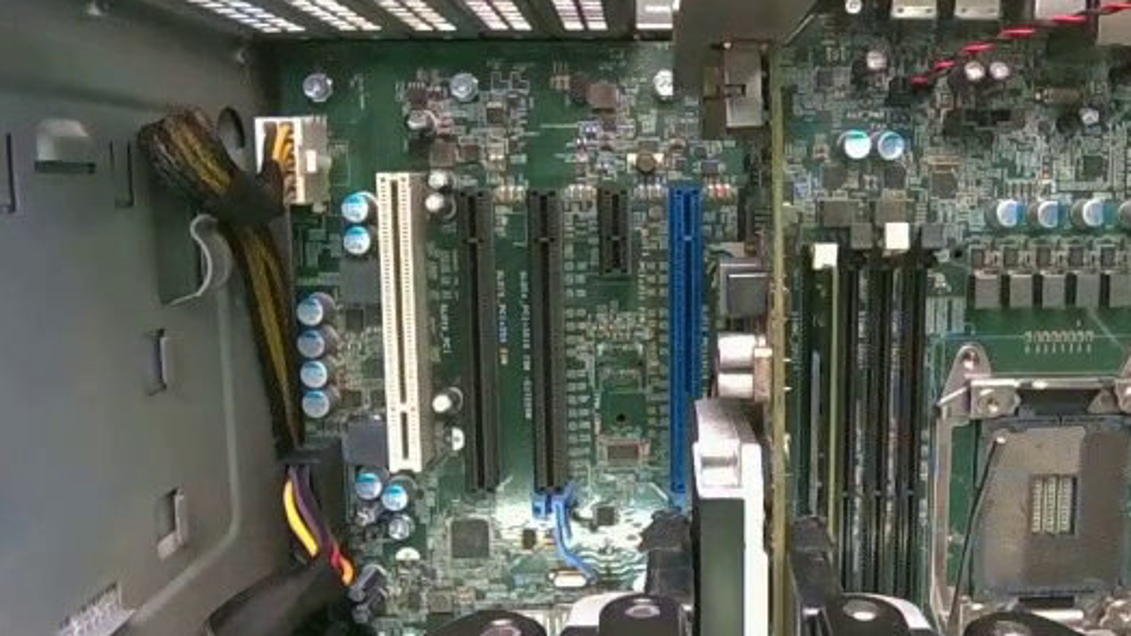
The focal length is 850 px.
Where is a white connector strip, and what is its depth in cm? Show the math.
Pixel: (398, 189)
Edges: (399, 173), (411, 469)
Size in the image = sqrt((411 - 399)**2 + (469 - 173)**2) = 296 px
True size ~ 8.4 cm
Distance = focal length * true size / size in the image = 850 * 8.4 / 296 = 24.1 cm
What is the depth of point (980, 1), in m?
0.234
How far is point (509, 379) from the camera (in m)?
0.256
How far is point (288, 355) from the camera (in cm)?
24.5
